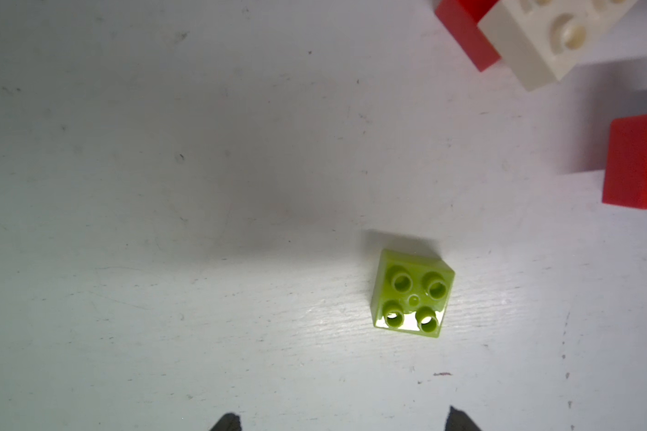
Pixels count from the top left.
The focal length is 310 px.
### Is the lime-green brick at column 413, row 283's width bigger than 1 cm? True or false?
true

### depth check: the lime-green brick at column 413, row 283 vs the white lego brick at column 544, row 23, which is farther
the lime-green brick

